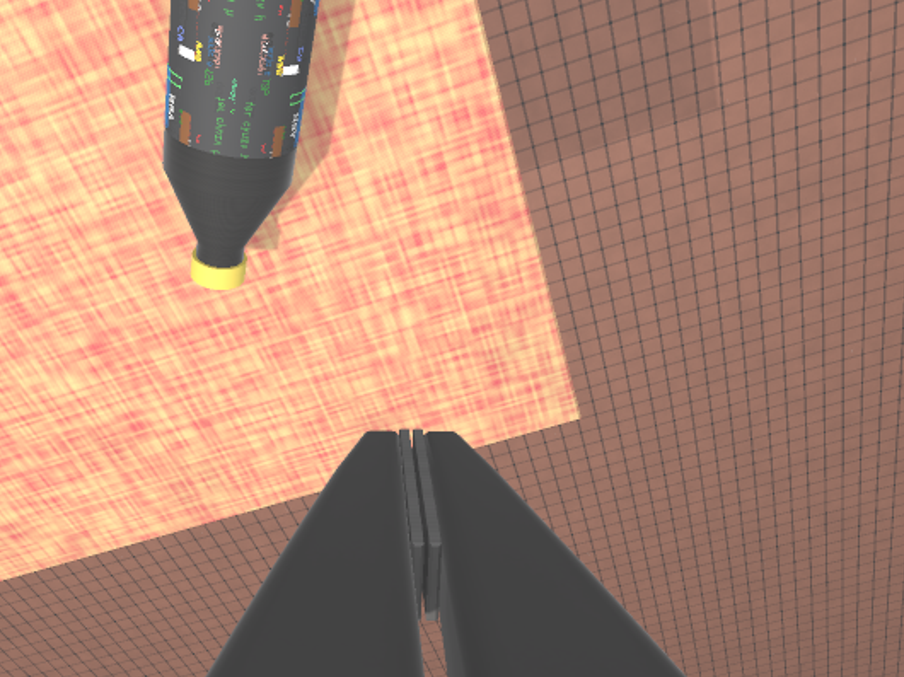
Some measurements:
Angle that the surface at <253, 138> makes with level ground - 21 deg
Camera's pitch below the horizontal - 54 deg
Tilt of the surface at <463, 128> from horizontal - 0 deg
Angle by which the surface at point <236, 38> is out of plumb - 90 deg
